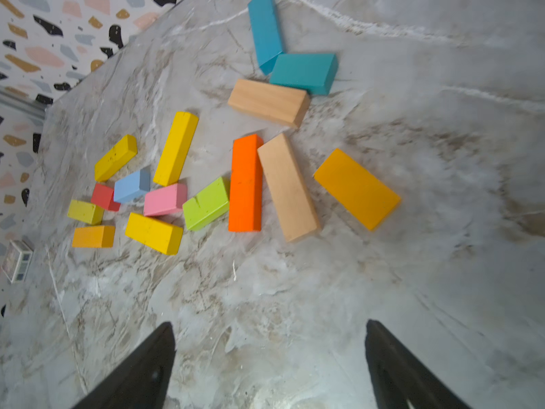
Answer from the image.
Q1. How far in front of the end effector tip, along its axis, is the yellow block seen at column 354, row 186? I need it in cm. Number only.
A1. 9

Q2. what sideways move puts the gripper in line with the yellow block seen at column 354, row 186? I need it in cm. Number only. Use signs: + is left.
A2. -6

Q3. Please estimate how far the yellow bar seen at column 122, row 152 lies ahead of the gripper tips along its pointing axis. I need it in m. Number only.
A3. 0.27

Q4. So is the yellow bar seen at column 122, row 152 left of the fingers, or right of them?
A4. left

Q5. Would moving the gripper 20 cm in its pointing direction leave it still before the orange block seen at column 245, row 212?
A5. no

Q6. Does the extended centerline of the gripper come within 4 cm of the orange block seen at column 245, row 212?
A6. yes

